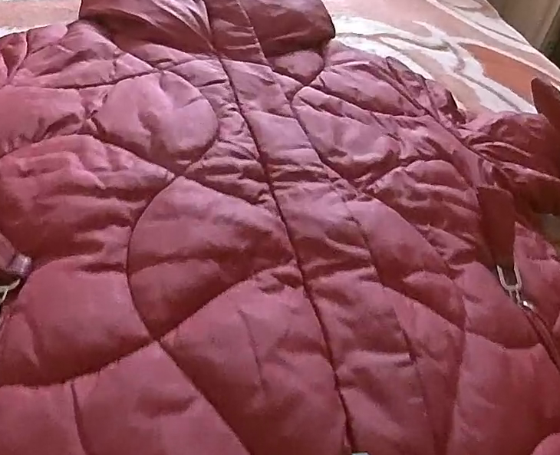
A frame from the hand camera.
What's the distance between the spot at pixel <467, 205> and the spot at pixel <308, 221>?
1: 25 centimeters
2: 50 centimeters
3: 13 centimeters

3

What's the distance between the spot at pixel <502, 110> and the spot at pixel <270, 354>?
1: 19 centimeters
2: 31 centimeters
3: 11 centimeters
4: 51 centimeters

4

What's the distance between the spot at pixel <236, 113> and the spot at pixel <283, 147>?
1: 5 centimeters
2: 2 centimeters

1

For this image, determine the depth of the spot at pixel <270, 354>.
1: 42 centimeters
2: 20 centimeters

2

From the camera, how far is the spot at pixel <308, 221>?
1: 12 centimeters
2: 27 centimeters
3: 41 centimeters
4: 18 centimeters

2

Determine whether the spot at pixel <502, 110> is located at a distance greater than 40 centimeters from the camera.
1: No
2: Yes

2

